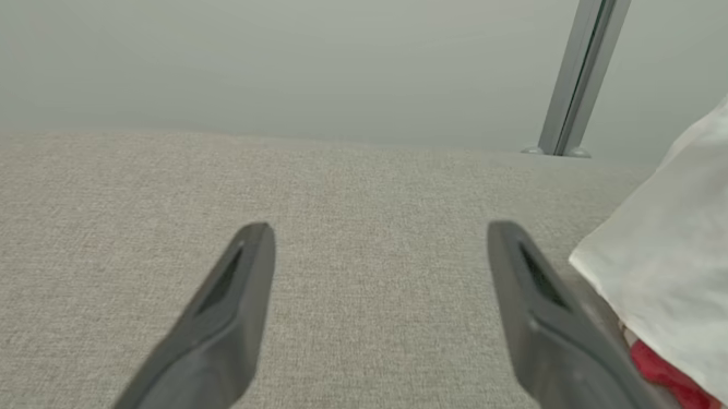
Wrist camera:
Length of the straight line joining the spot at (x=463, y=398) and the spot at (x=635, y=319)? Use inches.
Around 3.4 in.
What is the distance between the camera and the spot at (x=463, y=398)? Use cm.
It's about 22.1 cm away.
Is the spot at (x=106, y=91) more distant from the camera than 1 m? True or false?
false
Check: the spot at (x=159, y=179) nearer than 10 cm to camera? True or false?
false
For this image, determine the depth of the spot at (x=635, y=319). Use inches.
The depth is 9.2 in.
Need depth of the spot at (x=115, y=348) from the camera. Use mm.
It's roughly 236 mm from the lens.
